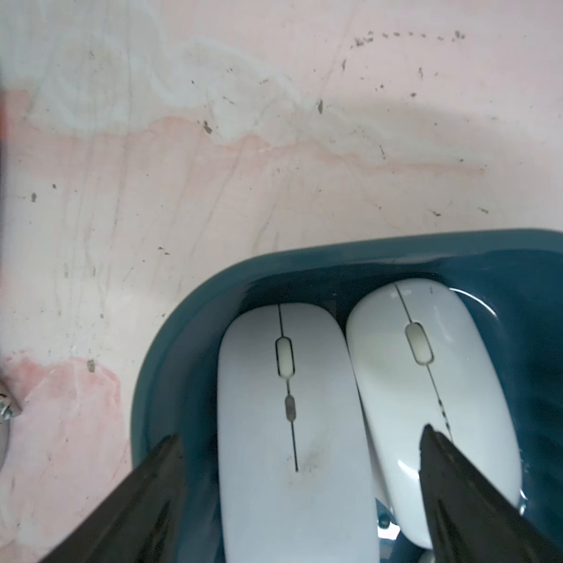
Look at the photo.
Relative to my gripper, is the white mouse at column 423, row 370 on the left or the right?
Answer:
right
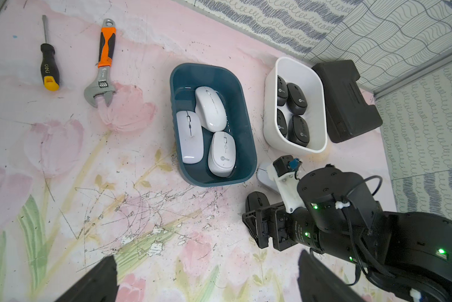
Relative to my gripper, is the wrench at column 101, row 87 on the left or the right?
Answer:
left
